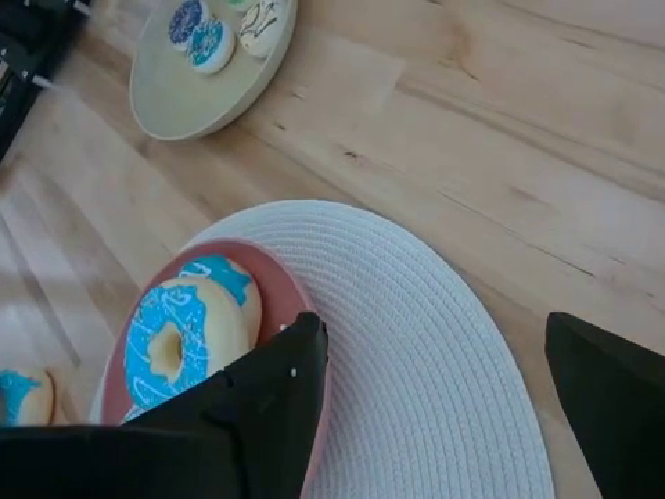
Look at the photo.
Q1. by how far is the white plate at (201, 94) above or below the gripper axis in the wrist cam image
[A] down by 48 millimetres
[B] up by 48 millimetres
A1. B

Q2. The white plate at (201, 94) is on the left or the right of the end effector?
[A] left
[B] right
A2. A

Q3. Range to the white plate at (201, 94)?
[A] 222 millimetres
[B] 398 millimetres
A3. B

